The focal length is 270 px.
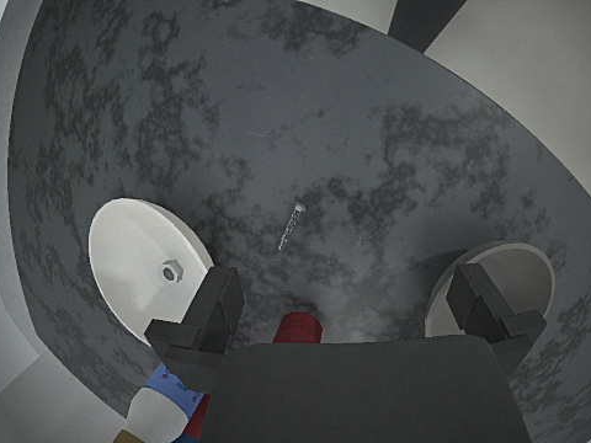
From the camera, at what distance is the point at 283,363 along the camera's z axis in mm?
53

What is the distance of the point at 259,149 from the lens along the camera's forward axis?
15.5 cm

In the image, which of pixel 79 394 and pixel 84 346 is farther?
pixel 79 394

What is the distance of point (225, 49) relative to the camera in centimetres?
14.0

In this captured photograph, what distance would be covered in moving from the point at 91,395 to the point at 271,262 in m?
0.69

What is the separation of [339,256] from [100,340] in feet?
1.13

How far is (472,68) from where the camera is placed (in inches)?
17.53

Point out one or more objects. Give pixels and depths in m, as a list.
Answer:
- bottle (159,410): 0.131 m
- nut (169,273): 0.191 m
- bowl (510,276): 0.136 m
- bolt (291,224): 0.159 m

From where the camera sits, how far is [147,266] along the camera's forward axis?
198mm

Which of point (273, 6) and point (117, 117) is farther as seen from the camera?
point (117, 117)

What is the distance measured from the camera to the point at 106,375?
312 millimetres

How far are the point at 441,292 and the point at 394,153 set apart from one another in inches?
3.15

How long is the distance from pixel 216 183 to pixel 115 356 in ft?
1.00

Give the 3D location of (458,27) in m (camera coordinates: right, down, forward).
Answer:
(0.288, -0.359, 0.333)

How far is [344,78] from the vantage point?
13.2cm

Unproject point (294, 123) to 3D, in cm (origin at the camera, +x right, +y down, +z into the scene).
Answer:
(-0.1, -5.6, 14.6)

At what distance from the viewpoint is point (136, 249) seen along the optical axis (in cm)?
19.3

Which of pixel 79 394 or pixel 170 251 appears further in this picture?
pixel 79 394
